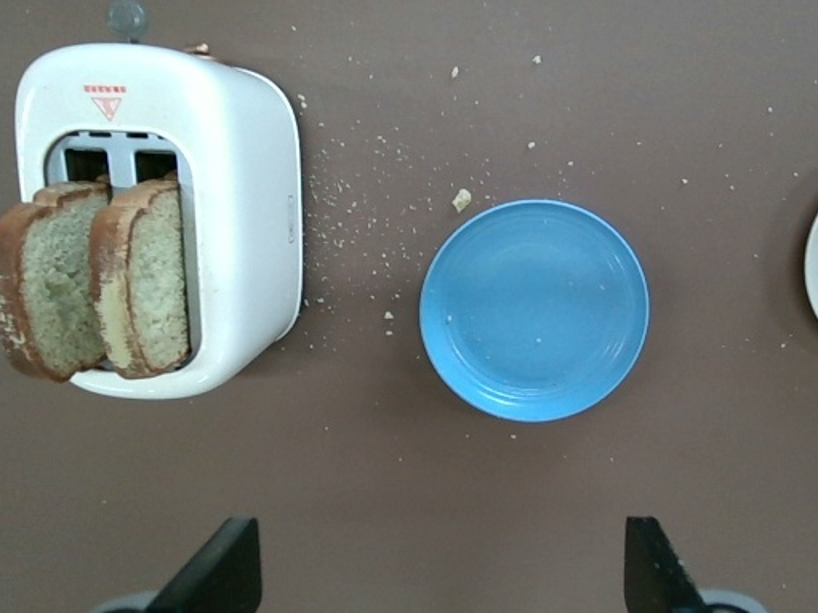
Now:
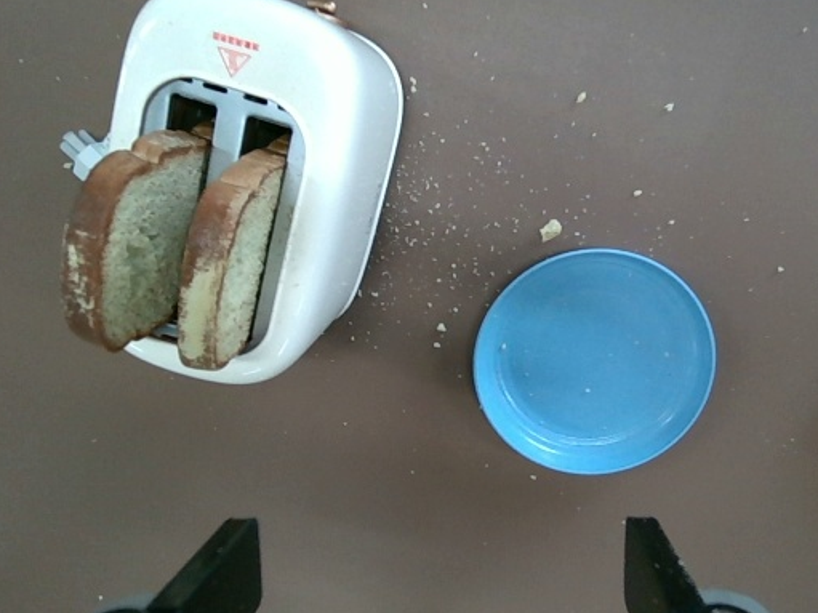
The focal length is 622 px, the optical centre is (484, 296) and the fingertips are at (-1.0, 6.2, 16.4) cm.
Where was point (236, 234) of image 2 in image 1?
[132, 246]
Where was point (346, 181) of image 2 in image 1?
[238, 189]
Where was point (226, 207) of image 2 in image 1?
[115, 224]
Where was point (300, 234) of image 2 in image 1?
[206, 243]
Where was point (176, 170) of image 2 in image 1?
[80, 212]
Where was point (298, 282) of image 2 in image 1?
[218, 287]
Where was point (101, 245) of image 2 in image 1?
[17, 283]
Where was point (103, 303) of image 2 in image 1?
[34, 336]
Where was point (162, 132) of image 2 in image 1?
[62, 183]
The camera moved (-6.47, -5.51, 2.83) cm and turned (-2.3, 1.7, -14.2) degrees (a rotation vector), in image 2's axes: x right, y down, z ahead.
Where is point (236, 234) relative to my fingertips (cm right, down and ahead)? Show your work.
Match in image 1: (132, 246)
Lens distortion: small
Without the rotation = (132, 246) rotated by (2.3, -1.7, 14.2) degrees = (132, 131)
Disparity in x = 132 - 236 = -104 px
Pixels from centre = 132 - 484 = -352 px
Depth = (focal length × move right - pixels from centre × move ahead) / disparity = (622 × (-6.47) - (-352) × 2.83) / (-104) = (-4024.34 - (-996.16)) / (-104) = -3028.18 / (-104) = 29.1 cm
Right of the camera = (x - centre x) × depth / focal length = (236 - 484) × 29.1 / 622 = -11.6 cm
Down from the camera = (y - centre y) × depth / focal length = (234 - 296) × 29.1 / 622 = -2.9 cm
Offset = (right, down, depth) - fingertips = (-11.6, -2.9, 29.1) - (-1.0, 6.2, 16.4) = (-10.6, -9.1, 12.7) cm
Would closing now pinch that exact spot? no
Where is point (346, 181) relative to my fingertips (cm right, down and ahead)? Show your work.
Match in image 1: (238, 189)
Lens distortion: small
Without the rotation = (238, 189) rotated by (2.3, -1.7, 14.2) degrees = (252, 101)
Disparity in x = 252 - 346 = -94 px
Pixels from centre = 252 - 484 = -232 px
Depth = (focal length × move right - pixels from centre × move ahead) / disparity = (622 × (-6.47) - (-232) × 2.83) / (-94) = (-4024.34 - (-656.56)) / (-94) = -3367.78 / (-94) = 35.8 cm
Right of the camera = (x - centre x) × depth / focal length = (346 - 484) × 35.8 / 622 = -7.9 cm
Down from the camera = (y - centre y) × depth / focal length = (181 - 296) × 35.8 / 622 = -6.6 cm
Offset = (right, down, depth) - fingertips = (-7.9, -6.6, 35.8) - (-1.0, 6.2, 16.4) = (-6.9, -12.8, 19.4) cm
Would closing now pinch that exact spot? no
